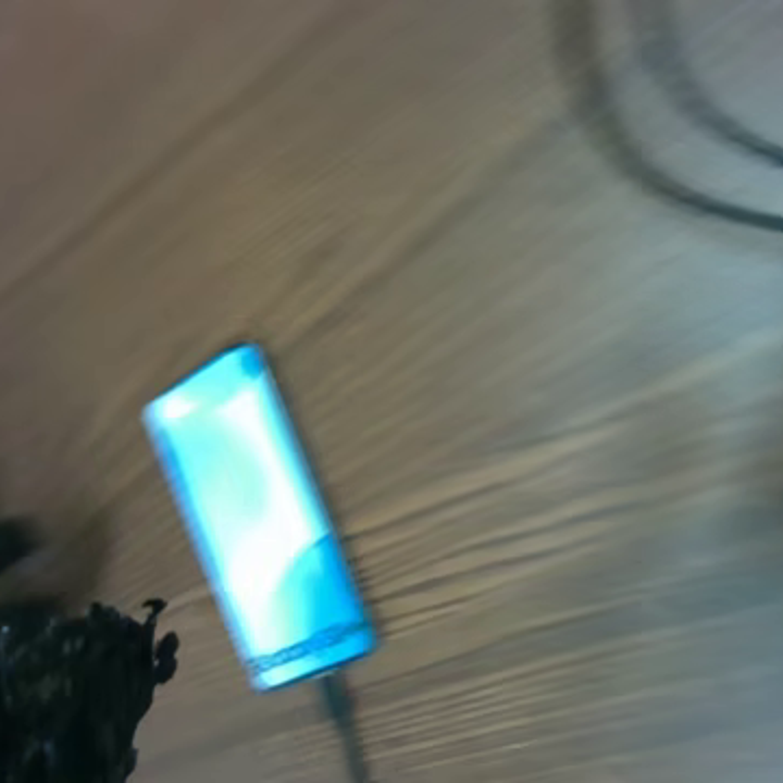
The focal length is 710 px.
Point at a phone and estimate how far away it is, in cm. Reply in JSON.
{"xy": [262, 523], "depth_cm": 33.5}
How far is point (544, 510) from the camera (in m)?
0.289
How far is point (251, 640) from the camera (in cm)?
34.4
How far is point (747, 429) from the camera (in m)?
0.257
